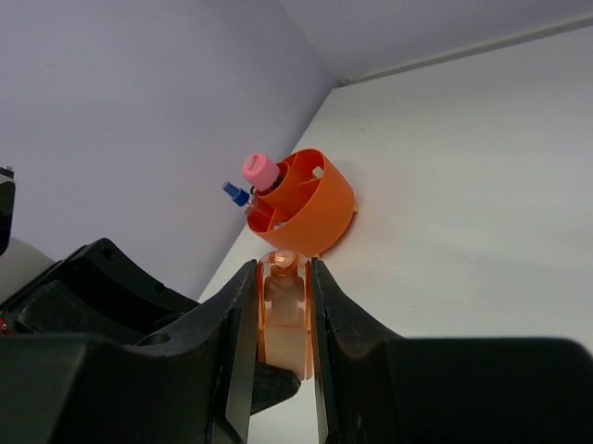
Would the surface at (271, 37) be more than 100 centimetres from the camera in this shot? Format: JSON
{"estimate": false}
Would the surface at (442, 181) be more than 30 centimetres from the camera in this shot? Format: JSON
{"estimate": true}
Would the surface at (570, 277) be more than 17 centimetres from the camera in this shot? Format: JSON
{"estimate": true}
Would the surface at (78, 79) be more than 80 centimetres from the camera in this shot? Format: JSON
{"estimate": false}
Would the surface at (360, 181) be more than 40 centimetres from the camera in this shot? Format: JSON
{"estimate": true}
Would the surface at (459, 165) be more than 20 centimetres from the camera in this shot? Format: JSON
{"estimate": true}
